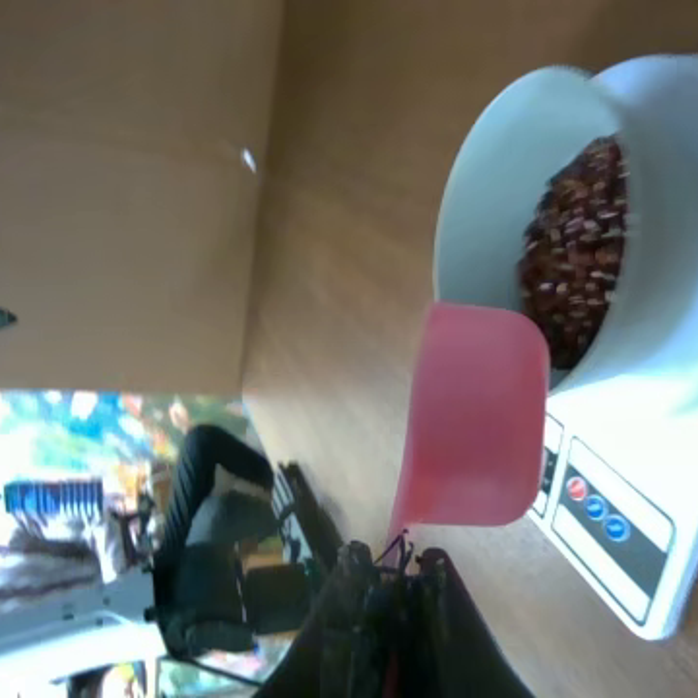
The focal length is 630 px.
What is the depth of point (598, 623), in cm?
30.3
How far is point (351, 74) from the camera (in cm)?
64.1
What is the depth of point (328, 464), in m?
0.665
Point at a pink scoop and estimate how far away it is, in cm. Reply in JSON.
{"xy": [472, 468], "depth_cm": 11.6}
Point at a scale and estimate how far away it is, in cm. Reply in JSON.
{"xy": [660, 408], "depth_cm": 23.9}
